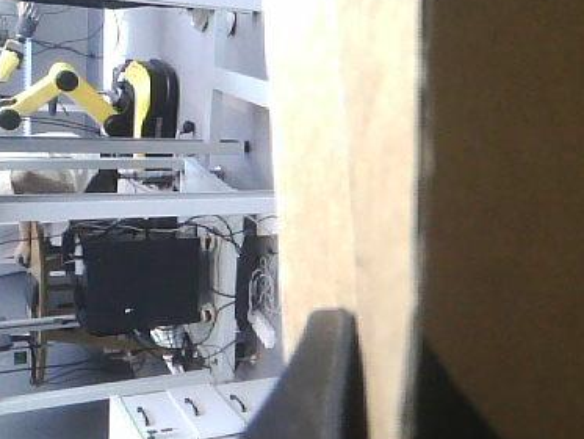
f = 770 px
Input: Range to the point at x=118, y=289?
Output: Roughly 118.0 inches.
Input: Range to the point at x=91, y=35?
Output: Roughly 162.1 inches.
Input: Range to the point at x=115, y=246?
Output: Roughly 116.9 inches.
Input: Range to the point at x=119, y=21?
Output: Roughly 167.6 inches.
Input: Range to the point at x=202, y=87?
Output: Roughly 127.5 inches.
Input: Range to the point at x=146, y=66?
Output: Roughly 142.2 inches.
